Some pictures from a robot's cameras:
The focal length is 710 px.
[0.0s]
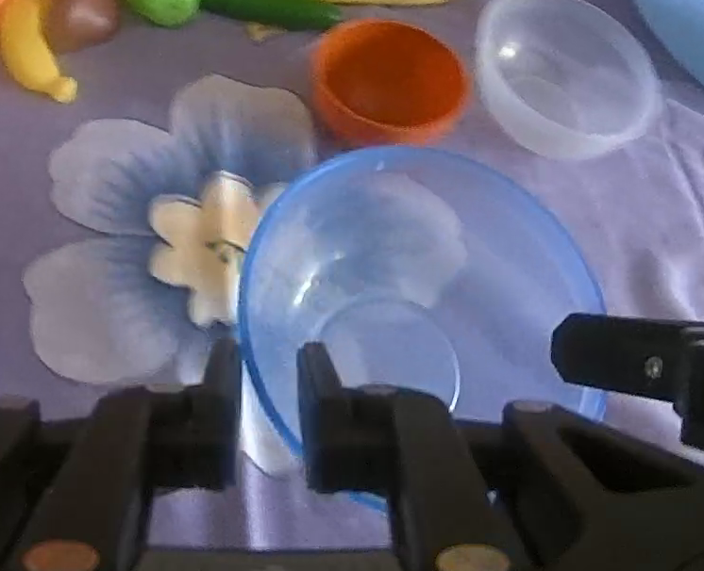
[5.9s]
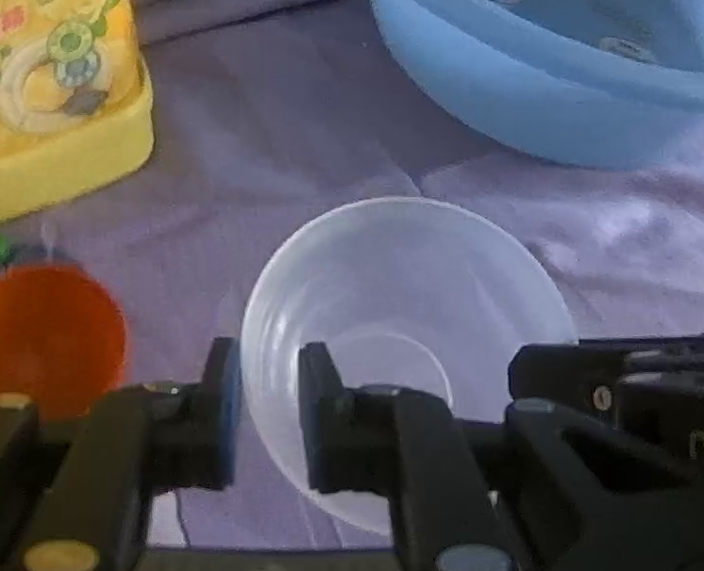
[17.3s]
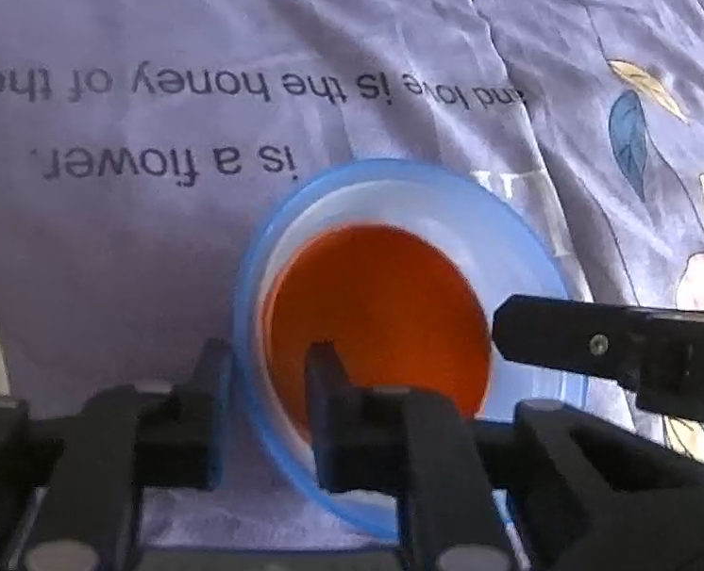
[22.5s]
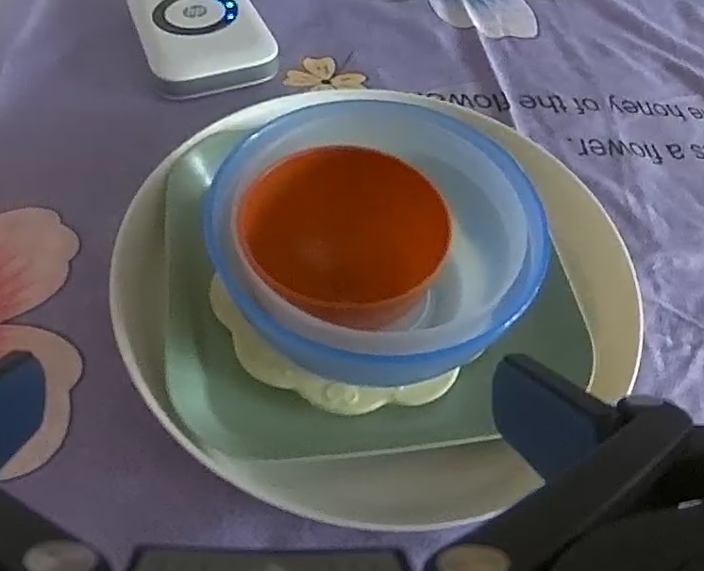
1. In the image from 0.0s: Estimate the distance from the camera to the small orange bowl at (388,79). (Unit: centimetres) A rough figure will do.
About 30 cm from the camera.
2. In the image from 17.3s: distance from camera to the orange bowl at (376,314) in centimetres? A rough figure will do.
The orange bowl at (376,314) sits about 18 cm away.
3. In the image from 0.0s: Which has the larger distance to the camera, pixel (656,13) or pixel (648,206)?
Pixel (656,13) sits farther back.
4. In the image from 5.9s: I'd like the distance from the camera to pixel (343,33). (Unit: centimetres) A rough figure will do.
It's about 35 cm away.
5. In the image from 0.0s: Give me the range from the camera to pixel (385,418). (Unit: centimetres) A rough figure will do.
Depth: 11 cm.
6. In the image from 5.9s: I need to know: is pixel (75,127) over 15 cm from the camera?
yes
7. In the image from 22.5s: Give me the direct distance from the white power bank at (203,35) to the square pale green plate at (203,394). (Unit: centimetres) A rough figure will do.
Best guess: 18 cm.
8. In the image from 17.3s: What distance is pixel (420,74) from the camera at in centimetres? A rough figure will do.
About 28 cm.
